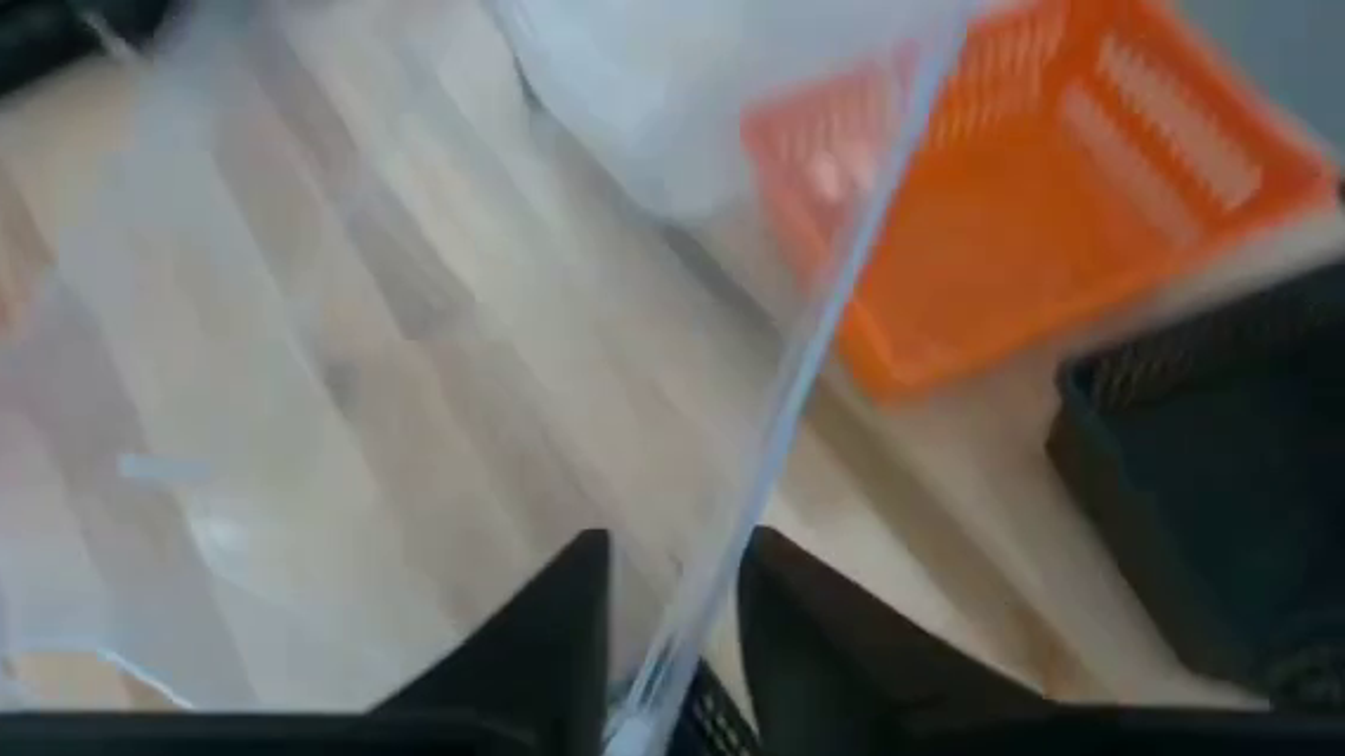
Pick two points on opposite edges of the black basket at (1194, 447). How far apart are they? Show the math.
Actual size: about 10.6 cm
Edge pixels: (1196, 317), (1196, 669)
Size in the image = 669 - 317 = 352 px
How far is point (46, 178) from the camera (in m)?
0.438
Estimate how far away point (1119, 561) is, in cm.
24.2
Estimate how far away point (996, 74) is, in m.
0.299
